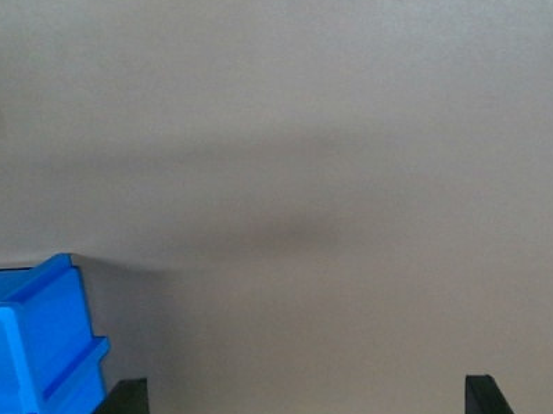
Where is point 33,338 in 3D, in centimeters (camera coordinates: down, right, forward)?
(13.8, -25.2, 60.0)

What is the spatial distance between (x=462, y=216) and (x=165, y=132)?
0.351 meters

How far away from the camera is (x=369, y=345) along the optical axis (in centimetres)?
65.8

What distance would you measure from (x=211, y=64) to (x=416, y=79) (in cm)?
22.3

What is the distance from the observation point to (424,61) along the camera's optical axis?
54.9 centimetres

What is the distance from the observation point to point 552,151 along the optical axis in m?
0.550

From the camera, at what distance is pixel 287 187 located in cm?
61.9

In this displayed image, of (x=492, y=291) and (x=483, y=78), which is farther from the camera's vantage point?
(x=492, y=291)

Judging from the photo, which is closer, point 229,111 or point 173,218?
point 229,111

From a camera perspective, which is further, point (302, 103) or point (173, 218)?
point (173, 218)

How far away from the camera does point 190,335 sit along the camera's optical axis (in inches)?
27.57

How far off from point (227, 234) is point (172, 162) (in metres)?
0.105

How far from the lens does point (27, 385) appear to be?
579 mm

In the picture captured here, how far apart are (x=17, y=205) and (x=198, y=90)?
10.76 inches

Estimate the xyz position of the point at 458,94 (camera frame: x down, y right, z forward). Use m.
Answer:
(-0.120, 0.194, 0.552)

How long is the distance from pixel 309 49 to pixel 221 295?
31.4cm

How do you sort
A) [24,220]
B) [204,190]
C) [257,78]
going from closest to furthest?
[257,78]
[204,190]
[24,220]

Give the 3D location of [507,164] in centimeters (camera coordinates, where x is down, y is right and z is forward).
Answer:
(-4.7, 25.4, 56.3)

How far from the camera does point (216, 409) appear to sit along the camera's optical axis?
0.726 m

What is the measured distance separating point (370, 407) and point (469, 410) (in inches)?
22.92

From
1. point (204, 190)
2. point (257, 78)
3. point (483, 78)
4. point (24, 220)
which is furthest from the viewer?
point (24, 220)

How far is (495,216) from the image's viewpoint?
58.2 centimetres

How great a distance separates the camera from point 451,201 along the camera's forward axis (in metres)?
0.587
